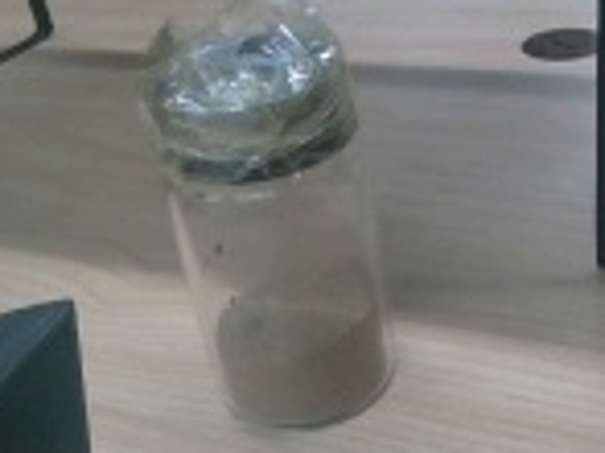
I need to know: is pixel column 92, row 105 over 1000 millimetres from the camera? No.
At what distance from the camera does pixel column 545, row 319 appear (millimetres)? 358 millimetres.
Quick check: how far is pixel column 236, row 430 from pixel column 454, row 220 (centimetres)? 16.5 centimetres.
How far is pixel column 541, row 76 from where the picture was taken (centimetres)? 57.6 centimetres.
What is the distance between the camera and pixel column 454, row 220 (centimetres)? 44.0 centimetres.
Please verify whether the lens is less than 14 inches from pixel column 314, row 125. Yes.
